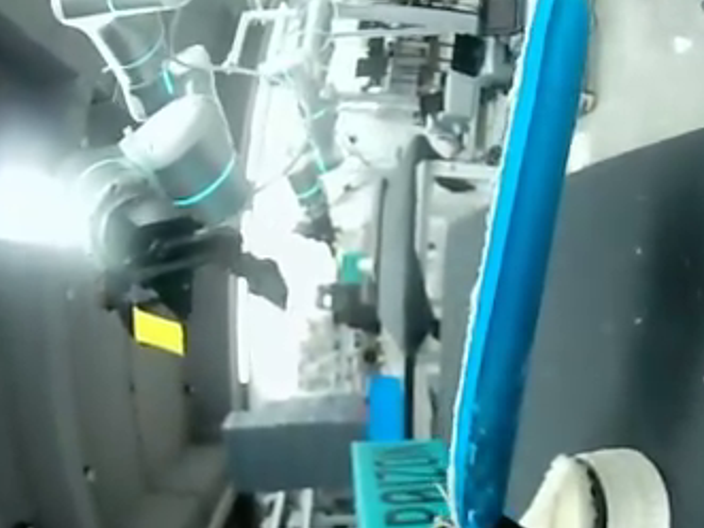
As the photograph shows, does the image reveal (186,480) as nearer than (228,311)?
Yes

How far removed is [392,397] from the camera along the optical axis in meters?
1.498

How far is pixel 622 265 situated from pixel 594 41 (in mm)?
1851

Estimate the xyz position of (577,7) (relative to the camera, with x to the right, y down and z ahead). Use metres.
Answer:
(0.036, -0.050, 0.066)

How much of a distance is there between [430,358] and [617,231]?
1230 mm

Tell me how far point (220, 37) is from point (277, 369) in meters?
3.858

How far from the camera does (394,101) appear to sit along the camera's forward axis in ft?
12.368

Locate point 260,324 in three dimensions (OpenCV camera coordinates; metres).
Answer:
(-1.074, 0.654, 5.136)

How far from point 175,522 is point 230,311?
2.335 m

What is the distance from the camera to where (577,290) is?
0.299m

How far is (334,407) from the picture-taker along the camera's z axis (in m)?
2.023

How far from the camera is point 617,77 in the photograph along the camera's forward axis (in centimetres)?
140.2

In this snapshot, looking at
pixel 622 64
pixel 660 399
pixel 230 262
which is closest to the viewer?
pixel 660 399

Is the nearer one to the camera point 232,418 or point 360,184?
point 232,418

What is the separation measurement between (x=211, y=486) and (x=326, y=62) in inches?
165.41

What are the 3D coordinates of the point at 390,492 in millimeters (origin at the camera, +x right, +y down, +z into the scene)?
(38, 287, 517)

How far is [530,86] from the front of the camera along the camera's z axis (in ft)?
0.228

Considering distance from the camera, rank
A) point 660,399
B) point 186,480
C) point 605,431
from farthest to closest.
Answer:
point 186,480, point 605,431, point 660,399

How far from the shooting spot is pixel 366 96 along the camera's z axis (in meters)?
3.683

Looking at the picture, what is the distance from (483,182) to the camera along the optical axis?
1407mm

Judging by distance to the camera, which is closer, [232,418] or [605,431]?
[605,431]

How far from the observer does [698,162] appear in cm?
17.5

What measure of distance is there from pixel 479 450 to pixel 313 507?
175.26 inches
